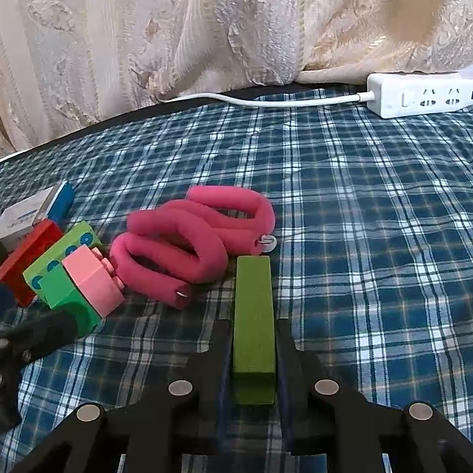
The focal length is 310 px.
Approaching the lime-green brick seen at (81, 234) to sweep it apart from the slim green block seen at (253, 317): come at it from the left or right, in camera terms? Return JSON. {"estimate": "right"}
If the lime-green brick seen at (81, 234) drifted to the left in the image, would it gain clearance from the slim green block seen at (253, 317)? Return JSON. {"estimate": "yes"}
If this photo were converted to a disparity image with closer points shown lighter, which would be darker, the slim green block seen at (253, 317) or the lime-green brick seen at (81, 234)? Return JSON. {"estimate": "the lime-green brick"}
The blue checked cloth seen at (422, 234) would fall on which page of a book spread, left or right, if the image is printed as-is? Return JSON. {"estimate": "right"}
